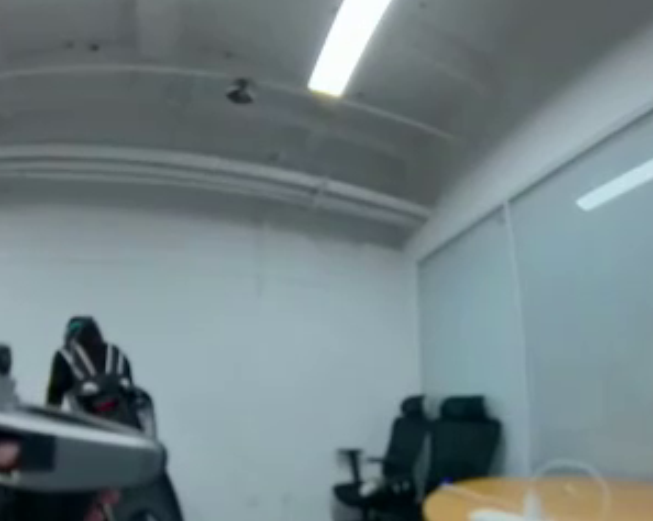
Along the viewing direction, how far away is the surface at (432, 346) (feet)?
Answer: 8.2 feet.
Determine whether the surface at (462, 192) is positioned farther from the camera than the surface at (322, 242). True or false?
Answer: False.
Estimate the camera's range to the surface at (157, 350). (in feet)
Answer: 7.7 feet.
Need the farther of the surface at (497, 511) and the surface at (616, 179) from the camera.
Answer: The surface at (616, 179).
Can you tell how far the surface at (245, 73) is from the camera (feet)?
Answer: 8.2 feet.
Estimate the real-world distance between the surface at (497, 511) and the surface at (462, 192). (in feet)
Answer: 7.4 feet.
